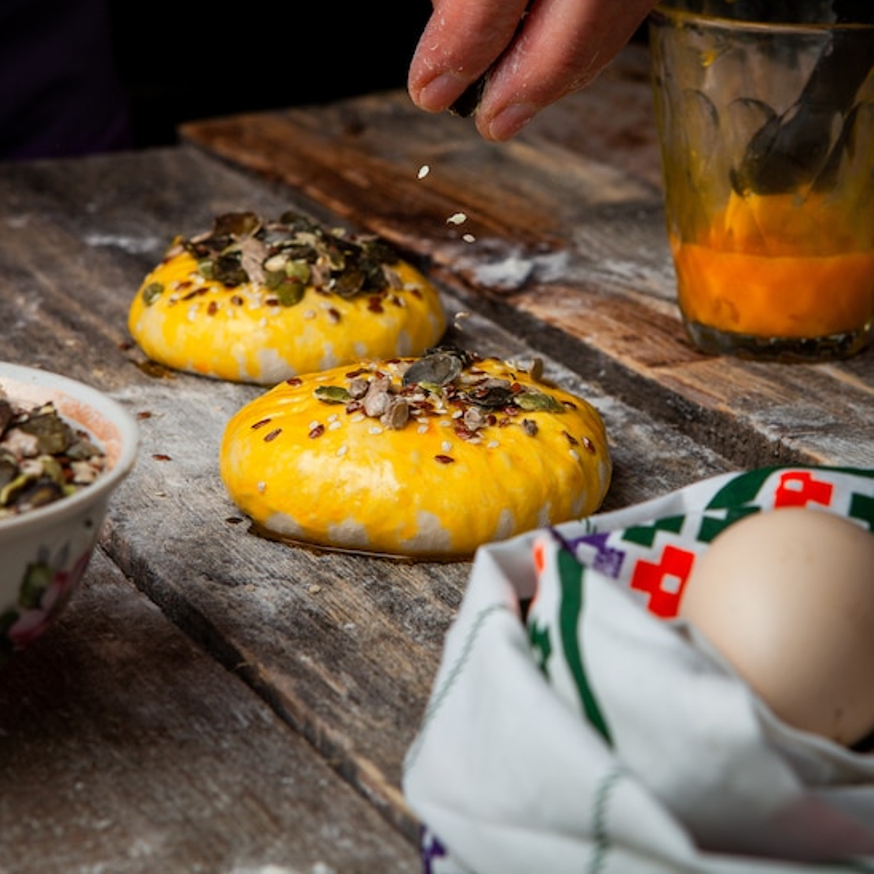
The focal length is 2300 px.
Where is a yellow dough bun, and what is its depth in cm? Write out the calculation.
Position in the image: (415, 456)
Edges: (220, 463), (606, 450)
Span in pixels = sqrt((606 - 220)^2 + (463 - 450)^2) = 386 px
Real span: about 10.0 cm
Depth = focal length * real span / span in pixels = 2300 * 10.0 / 386 = 59.6 cm
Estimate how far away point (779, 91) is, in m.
0.672
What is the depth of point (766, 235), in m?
0.682
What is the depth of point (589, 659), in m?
0.461
